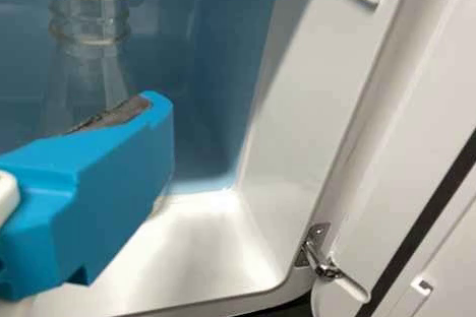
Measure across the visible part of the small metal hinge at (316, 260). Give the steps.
True span: about 2.4 cm
Edge pixels: (309, 230), (321, 277)
Apparent span = sqrt((321 - 309)^2 + (277 - 230)^2) = 49 px
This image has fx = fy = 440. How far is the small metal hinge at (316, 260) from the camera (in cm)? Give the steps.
Depth = focal length * true span / apparent span = 440 * 2.4 / 49 = 21.6 cm
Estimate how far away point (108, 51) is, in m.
0.220
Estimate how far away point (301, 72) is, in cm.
20.8
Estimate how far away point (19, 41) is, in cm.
31.4
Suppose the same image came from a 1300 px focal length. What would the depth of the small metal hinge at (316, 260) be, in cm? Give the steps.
Depth = focal length * true span / apparent span = 1300 * 2.4 / 49 = 63.7 cm
